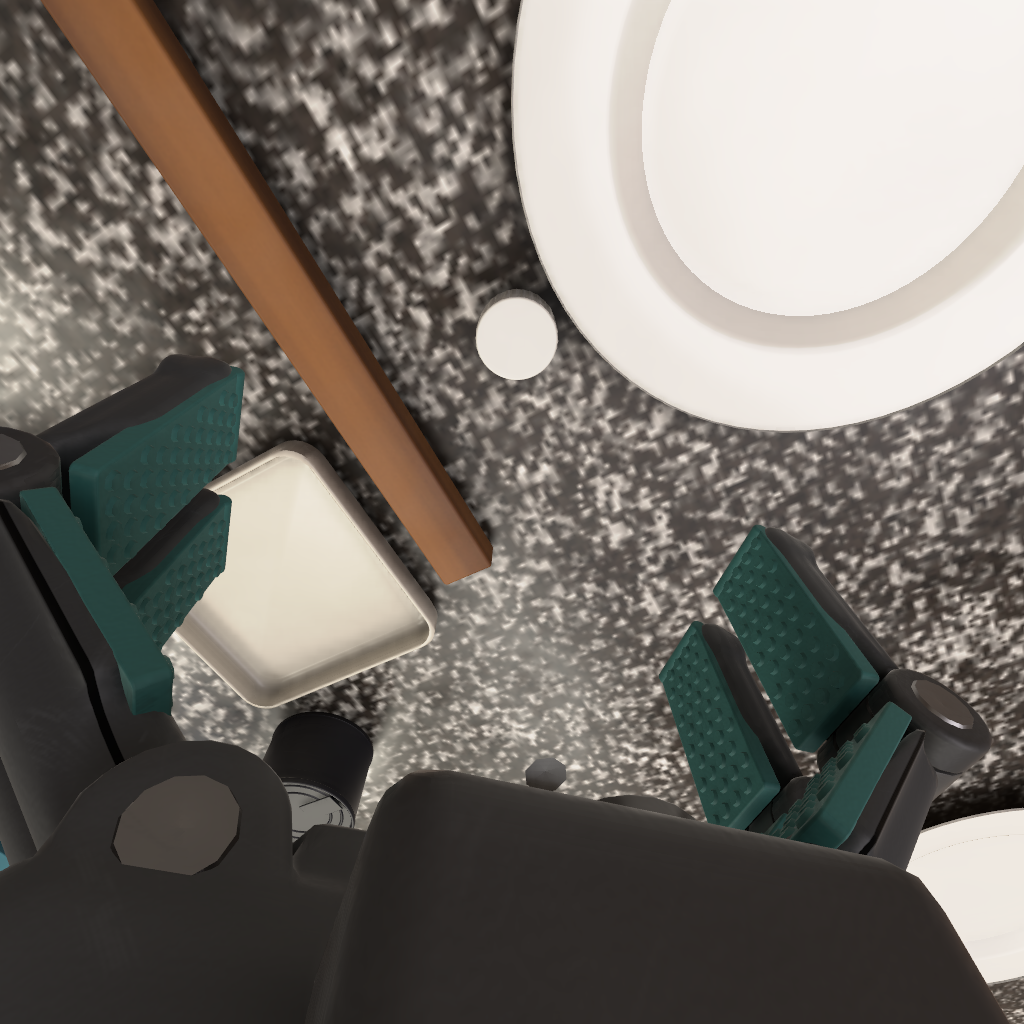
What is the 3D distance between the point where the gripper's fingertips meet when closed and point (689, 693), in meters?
0.061

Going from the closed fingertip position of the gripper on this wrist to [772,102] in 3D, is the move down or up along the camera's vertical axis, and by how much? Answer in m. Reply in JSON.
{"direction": "up", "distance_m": 0.167}

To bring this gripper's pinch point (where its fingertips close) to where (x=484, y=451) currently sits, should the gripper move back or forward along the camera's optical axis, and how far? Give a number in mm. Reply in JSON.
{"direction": "forward", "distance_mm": 171}

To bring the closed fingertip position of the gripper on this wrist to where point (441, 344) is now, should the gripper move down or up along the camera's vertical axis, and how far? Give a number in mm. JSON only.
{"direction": "up", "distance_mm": 88}

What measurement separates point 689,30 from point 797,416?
0.530 ft

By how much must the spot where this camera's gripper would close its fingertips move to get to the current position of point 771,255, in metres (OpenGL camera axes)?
(0.119, 0.119, -0.119)

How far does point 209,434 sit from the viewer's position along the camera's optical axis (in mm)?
106

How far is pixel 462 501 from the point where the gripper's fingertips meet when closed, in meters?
0.182

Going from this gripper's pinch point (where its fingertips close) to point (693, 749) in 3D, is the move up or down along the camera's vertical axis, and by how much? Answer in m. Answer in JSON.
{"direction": "down", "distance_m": 0.046}

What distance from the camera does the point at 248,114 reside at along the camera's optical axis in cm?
23.8

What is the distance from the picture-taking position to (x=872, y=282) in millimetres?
259

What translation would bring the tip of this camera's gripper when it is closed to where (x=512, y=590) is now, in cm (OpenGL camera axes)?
(0.7, -3.9, -21.4)

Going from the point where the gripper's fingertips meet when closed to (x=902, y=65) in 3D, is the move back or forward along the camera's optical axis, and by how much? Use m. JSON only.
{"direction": "forward", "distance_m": 0.086}

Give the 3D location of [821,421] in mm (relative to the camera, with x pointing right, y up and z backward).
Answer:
(146, 43, -277)

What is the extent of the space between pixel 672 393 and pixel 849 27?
0.476 ft

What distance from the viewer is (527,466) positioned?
31.0 cm

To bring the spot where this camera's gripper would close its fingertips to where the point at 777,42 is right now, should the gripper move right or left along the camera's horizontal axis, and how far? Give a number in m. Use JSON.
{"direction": "right", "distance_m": 0.106}

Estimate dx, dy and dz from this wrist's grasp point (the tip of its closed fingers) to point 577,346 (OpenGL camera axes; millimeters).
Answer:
(38, 87, -144)

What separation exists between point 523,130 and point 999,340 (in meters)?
0.224

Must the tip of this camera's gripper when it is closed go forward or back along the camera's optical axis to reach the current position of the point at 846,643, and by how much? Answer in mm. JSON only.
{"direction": "back", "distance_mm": 35}
